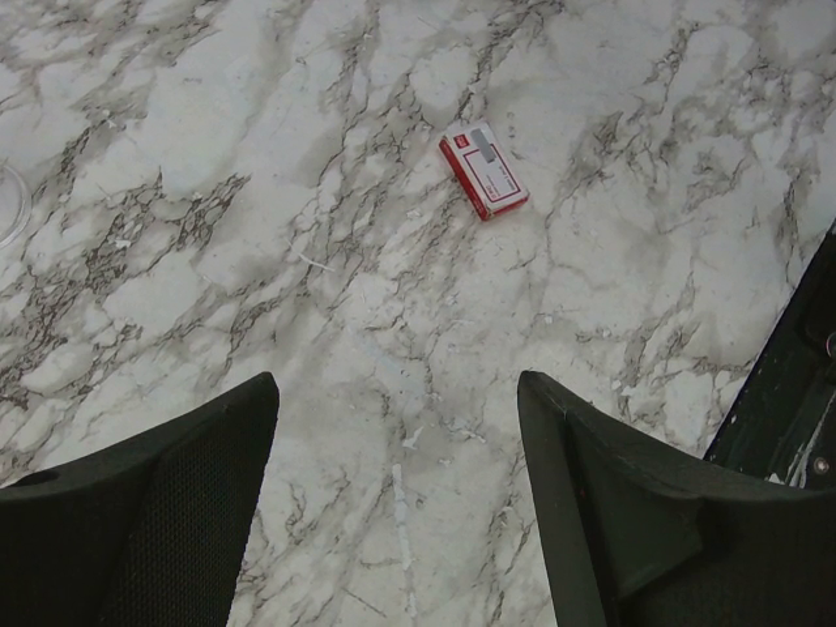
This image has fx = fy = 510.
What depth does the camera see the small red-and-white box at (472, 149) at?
About 37.4 cm
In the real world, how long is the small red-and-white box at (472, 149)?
About 7.0 cm
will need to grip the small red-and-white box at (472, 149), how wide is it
About 4.0 cm
